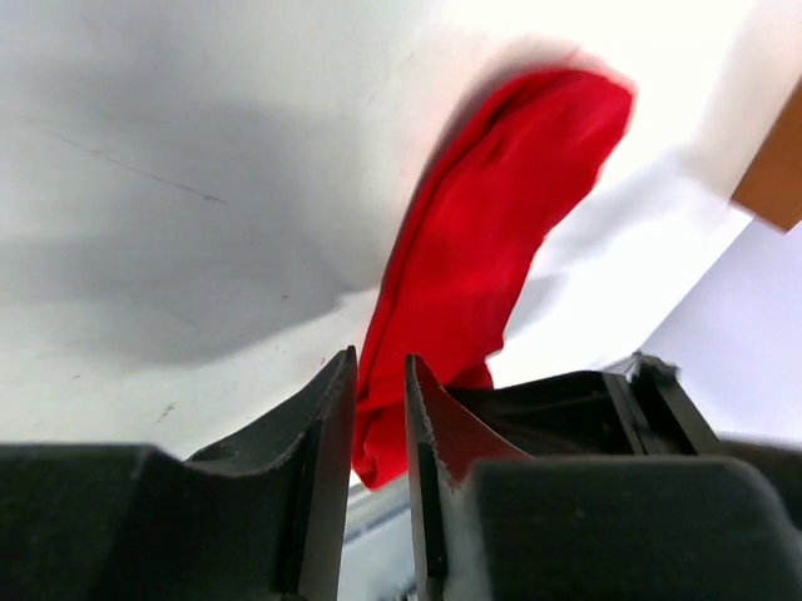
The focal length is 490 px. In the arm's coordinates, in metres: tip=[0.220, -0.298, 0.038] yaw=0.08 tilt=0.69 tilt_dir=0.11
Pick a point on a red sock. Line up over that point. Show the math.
Red sock: pixel (524, 162)
Spot straight below the gripper: (326, 305)
Gap right in the image ≈ 0.074 m
Gap up in the image ≈ 0.032 m
Image right, in the arm's axes = (cos(yaw), sin(yaw)) = (cos(0.08), sin(0.08)) = (0.997, 0.080)
Image up, in the arm's axes = (-sin(yaw), cos(yaw)) = (-0.080, 0.997)
Move = gap right * image right + gap up * image up = 0.074 * (0.997, 0.080) + 0.032 * (-0.080, 0.997) = (0.071, 0.038) m
Goal = tip + move = (0.220, -0.298) + (0.071, 0.038) = (0.291, -0.260) m
Length of the move = sqrt(0.071^2 + 0.038^2) = 0.081 m
Lined up already (within 0.02 m)? 0.081 >= 0.02, so no
